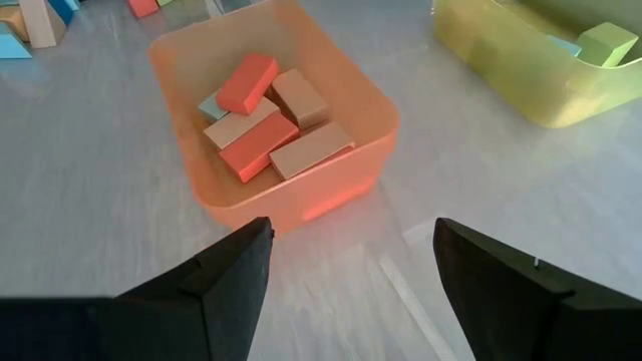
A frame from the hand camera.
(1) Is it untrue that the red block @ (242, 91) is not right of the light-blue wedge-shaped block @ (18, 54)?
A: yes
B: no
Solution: A
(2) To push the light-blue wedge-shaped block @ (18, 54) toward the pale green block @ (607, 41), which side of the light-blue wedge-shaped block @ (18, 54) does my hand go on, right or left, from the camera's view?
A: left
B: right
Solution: A
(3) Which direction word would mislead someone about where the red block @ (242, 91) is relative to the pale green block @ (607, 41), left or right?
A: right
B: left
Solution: A
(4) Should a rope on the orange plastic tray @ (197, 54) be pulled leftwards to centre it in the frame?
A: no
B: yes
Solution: A
